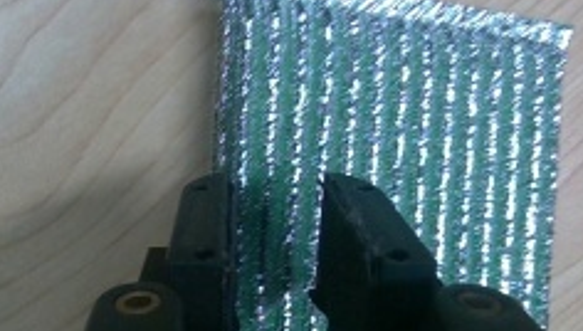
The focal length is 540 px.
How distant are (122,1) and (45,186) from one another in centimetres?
4.7

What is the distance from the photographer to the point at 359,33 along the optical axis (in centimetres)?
11.8

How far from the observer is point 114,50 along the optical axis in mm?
122

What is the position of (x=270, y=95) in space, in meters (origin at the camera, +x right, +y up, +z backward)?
(-0.005, 0.014, -0.110)

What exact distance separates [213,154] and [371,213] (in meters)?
0.049

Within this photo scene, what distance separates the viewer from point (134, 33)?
12.4cm

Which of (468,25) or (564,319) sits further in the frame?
(564,319)

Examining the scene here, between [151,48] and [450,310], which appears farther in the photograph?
[151,48]

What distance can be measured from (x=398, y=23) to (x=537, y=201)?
5.4cm

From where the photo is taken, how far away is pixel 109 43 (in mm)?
122

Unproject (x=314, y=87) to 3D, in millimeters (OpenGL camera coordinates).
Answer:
(4, 16, -114)

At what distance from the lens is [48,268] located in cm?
11.2

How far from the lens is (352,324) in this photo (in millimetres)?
82

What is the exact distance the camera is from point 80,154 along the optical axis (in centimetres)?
11.7

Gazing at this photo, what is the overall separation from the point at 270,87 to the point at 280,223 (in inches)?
1.09

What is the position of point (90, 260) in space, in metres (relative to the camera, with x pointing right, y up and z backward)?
(-0.046, -0.021, -0.116)

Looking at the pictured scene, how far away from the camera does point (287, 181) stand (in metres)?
0.111

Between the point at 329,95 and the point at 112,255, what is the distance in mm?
60

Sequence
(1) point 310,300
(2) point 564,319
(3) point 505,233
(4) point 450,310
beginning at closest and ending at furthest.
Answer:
(4) point 450,310
(1) point 310,300
(3) point 505,233
(2) point 564,319

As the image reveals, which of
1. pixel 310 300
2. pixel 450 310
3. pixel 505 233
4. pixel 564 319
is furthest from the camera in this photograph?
pixel 564 319

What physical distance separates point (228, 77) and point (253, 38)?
0.016 m

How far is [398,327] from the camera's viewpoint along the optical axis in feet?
0.251
